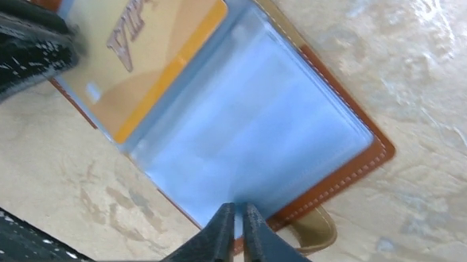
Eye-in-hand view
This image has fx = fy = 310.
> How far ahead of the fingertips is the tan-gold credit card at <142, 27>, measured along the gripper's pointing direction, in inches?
1.6 inches
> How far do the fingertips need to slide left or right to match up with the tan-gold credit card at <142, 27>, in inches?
1.5 inches to the left
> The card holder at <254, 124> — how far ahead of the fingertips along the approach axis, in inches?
0.6 inches
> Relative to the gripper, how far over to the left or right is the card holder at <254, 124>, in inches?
0.3 inches to the right
